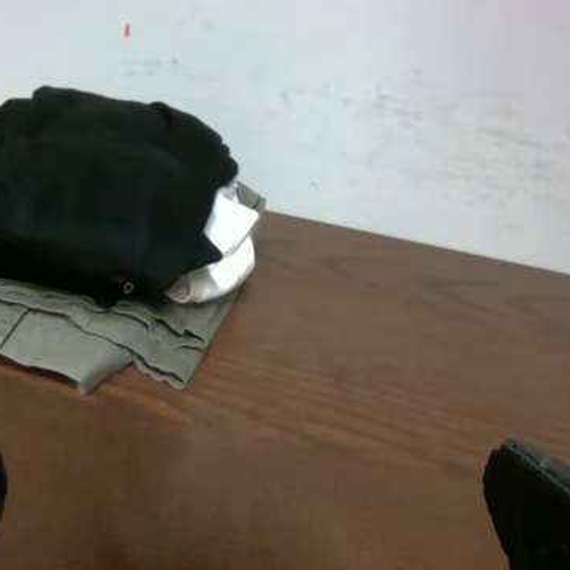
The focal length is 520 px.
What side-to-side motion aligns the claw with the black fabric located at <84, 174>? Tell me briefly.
9.8 cm to the left or so.
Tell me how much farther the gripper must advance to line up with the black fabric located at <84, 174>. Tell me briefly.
I'd say 23.1 cm.
